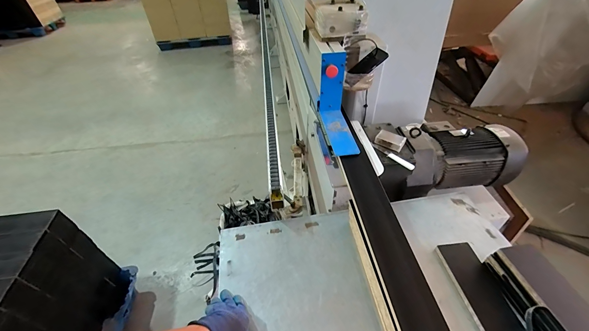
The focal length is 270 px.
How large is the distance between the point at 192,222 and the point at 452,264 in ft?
5.021

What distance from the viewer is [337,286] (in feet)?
2.176

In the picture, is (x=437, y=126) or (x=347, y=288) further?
(x=437, y=126)

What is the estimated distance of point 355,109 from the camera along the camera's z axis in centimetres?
114.0

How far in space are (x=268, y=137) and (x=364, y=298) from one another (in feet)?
1.885

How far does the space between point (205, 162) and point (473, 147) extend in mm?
1833

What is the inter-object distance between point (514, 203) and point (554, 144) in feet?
4.983

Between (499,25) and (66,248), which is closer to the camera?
(66,248)

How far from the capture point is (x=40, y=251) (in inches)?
36.95

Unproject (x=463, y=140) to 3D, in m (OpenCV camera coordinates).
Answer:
(0.606, -0.089, 0.958)

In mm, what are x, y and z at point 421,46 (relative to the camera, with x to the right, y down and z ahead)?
(537, -504, 1130)

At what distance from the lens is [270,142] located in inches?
35.73

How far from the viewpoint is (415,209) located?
2.665ft

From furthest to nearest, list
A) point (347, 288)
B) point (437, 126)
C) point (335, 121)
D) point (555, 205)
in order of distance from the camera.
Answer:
point (555, 205) > point (437, 126) > point (335, 121) > point (347, 288)

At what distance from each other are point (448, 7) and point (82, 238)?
178.3 cm

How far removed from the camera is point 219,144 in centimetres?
229.5

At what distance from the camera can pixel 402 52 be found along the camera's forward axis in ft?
3.852

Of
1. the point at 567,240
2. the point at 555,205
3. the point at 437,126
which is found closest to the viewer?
the point at 437,126

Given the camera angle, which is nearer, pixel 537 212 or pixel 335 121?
pixel 335 121

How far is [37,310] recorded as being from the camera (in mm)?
898

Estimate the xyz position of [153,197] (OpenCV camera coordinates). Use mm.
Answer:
(-1022, 233, 1932)

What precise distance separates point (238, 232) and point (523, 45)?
8.176 feet

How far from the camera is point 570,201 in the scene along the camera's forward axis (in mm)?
1643
